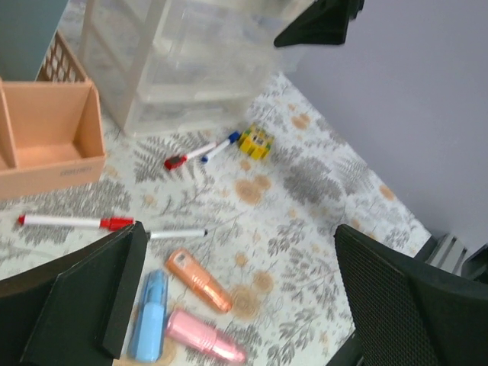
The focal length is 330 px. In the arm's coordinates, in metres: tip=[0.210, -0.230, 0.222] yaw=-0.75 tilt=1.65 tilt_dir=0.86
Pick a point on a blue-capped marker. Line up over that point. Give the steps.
Blue-capped marker: pixel (146, 345)
Going straight down, the gripper lands at: (127, 361)
Error right in the image ≈ 0.010 m
Error up in the image ≈ 0.010 m
Image right, in the arm's axes = (cos(yaw), sin(yaw)) = (cos(-0.75), sin(-0.75)) = (0.732, -0.682)
Image up, in the arm's axes = (-sin(yaw), cos(yaw)) = (0.682, 0.732)
Move = error right × image right + error up × image up = 0.010 × (0.732, -0.682) + 0.010 × (0.682, 0.732) = (0.014, 0.000) m
New position = tip + move = (0.210, -0.230) + (0.014, 0.000) = (0.224, -0.230) m
Length of the move = √(0.014² + 0.000²) = 0.014 m
Lined up already (within 0.02 m)? 0.014 < 0.02, so yes
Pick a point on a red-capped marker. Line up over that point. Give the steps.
Red-capped marker: pixel (38, 219)
Going straight down, the gripper lands at: (127, 361)
Error right in the image ≈ -0.114 m
Error up in the image ≈ 0.105 m
Image right, in the arm's axes = (cos(yaw), sin(yaw)) = (cos(-0.75), sin(-0.75)) = (0.732, -0.682)
Image up, in the arm's axes = (-sin(yaw), cos(yaw)) = (0.682, 0.732)
Move = error right × image right + error up × image up = -0.114 × (0.732, -0.682) + 0.105 × (0.682, 0.732) = (-0.012, 0.155) m
New position = tip + move = (0.210, -0.230) + (-0.012, 0.155) = (0.198, -0.075) m
Length of the move = √((-0.012)² + 0.155²) = 0.155 m
Lined up already (within 0.02 m)? 0.155 ≥ 0.02, so no
